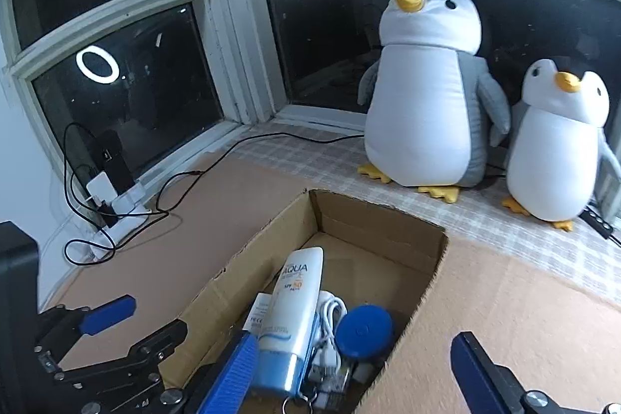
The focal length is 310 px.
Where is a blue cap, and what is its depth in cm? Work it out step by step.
Location: (364, 335)
Edges: (335, 332), (393, 332)
Size in pixels = 393 - 335 = 58 px
Actual size: about 4.9 cm
Depth = focal length * actual size / size in pixels = 310 * 4.9 / 58 = 26.2 cm
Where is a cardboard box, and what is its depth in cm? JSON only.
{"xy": [383, 254], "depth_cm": 33.6}
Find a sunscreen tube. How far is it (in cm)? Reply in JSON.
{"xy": [289, 324], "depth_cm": 23.4}
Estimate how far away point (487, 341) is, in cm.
26.4
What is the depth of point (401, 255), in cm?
32.3
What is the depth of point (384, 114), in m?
0.37
